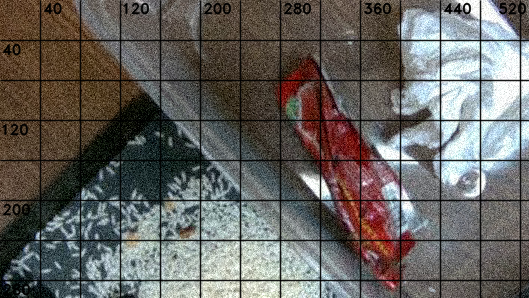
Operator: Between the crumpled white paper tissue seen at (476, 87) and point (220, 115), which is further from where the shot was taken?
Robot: In terms of distance to the camera, between point (220, 115) and the crumpled white paper tissue seen at (476, 87) the larger belongs to point (220, 115).
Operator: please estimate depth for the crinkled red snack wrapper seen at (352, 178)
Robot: The crinkled red snack wrapper seen at (352, 178) is at a depth of 28.2 cm.
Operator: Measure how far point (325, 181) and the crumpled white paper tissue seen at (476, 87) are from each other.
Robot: Taking depth into account, point (325, 181) and the crumpled white paper tissue seen at (476, 87) are 9.6 cm apart.
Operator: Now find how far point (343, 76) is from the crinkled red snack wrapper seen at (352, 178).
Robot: The Euclidean distance from the crinkled red snack wrapper seen at (352, 178) to point (343, 76) measures 6.5 cm.
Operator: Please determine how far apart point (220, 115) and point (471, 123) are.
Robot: The distance separating point (220, 115) and point (471, 123) is roughly 14.0 cm.
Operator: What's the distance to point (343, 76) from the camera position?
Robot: From the look of it, point (343, 76) is 30.1 cm from the camera.
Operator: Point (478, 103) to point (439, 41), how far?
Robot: Point (478, 103) and point (439, 41) are 3.7 cm apart.
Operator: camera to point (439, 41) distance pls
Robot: The distance between the lens and point (439, 41) is 24.1 cm.
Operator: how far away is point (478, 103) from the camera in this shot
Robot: Point (478, 103) is at a depth of 24.0 cm.
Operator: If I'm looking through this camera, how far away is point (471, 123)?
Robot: The camera sees point (471, 123) at a depth of 24.5 cm.
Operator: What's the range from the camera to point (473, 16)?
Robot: The depth at point (473, 16) is 29.5 cm.
